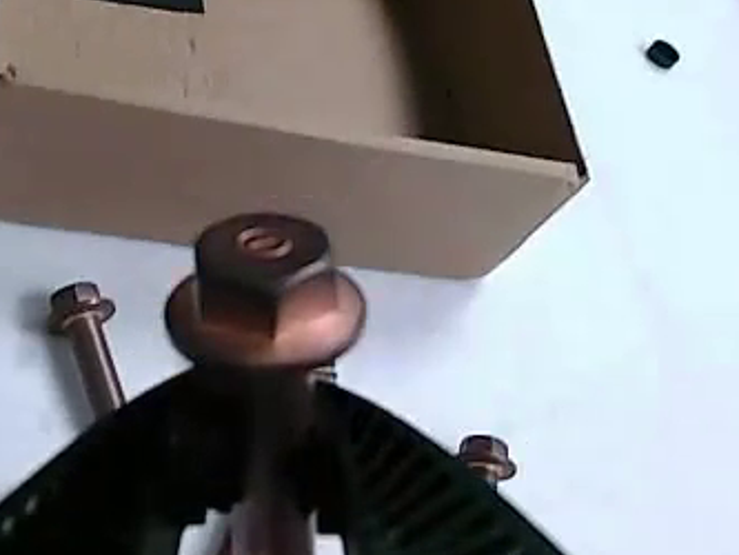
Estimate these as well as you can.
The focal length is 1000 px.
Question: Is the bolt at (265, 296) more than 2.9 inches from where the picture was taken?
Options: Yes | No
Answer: Yes

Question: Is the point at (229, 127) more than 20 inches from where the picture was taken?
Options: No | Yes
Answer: No

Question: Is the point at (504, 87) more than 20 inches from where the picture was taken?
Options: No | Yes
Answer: No

